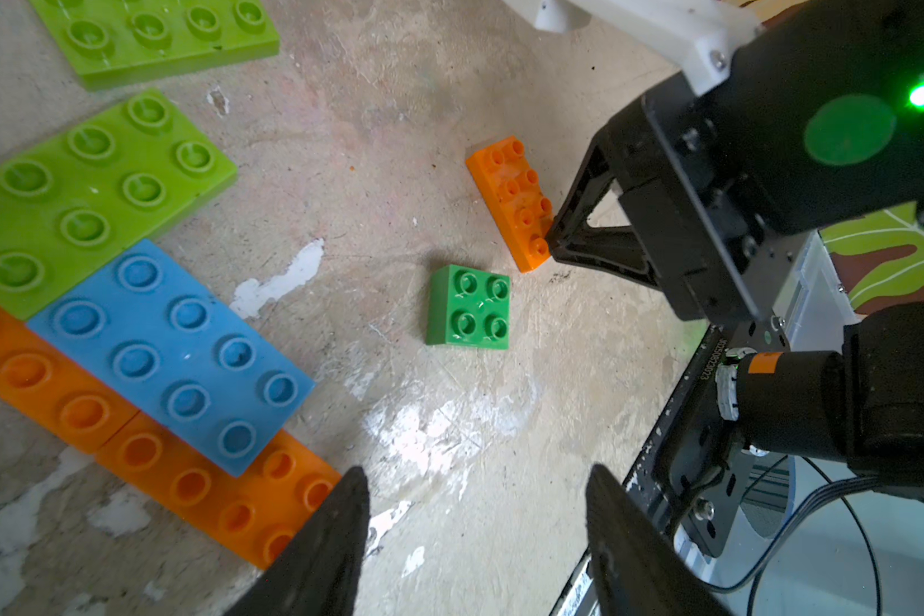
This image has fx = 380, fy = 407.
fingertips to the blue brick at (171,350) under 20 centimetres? Yes.
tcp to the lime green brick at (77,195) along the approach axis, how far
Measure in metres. About 0.04 metres.
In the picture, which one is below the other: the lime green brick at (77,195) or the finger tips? The finger tips.
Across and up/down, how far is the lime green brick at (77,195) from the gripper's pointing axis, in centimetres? 11 centimetres to the left / 6 centimetres up.
